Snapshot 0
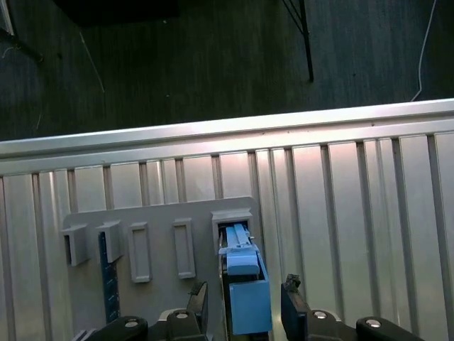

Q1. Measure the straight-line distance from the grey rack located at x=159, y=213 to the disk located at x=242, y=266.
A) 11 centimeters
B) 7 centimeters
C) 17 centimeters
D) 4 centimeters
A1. C

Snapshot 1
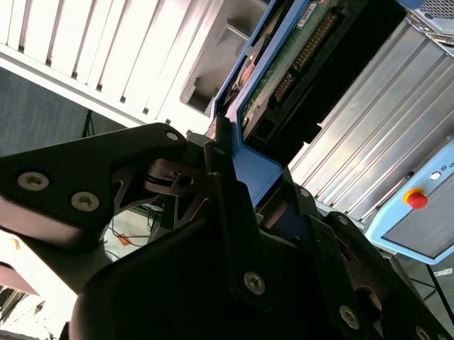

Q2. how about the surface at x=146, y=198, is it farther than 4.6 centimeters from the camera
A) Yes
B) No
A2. A

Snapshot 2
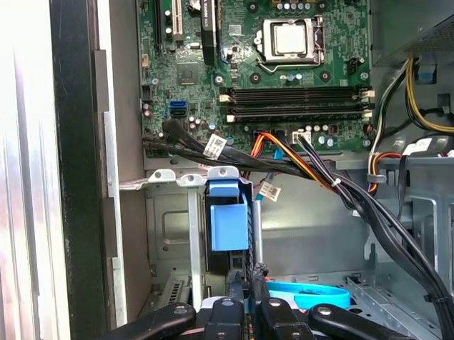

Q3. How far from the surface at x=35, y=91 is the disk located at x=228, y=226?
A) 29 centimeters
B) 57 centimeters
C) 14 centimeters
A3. A

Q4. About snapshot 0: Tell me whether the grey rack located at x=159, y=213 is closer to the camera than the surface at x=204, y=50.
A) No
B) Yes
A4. B

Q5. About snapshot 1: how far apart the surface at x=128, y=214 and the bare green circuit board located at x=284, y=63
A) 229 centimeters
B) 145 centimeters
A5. B

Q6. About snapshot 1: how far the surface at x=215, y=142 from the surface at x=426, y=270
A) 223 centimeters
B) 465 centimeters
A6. A

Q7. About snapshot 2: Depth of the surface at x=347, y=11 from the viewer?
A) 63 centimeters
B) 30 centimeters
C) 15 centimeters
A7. B

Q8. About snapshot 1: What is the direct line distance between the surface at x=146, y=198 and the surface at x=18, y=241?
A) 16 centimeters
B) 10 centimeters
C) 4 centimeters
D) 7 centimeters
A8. C

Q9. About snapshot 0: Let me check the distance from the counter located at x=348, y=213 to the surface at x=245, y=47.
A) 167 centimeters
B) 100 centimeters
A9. B

